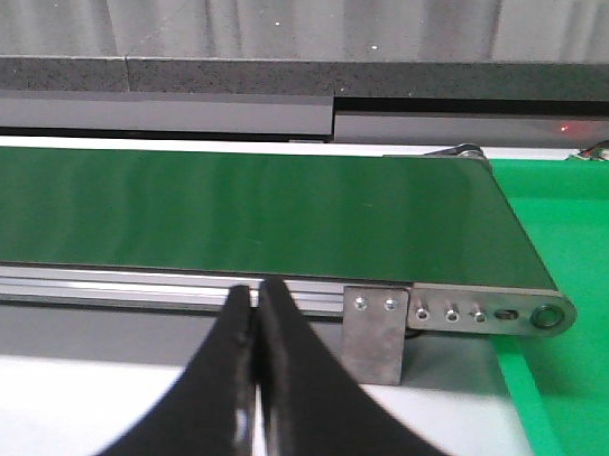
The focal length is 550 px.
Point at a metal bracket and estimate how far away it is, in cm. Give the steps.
Location: (374, 310)
Opposite edges: (343, 333), (404, 337)
Size in the image = √((404 − 343)² + (337 − 333)²) = 61 px
Actual size ≈ 3.2 cm
Distance = focal length × actual size ÷ size in the image = 550 × 3.2 ÷ 61 = 28.9 cm
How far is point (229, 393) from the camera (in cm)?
7.4
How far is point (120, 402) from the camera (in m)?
0.309
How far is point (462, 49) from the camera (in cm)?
57.0
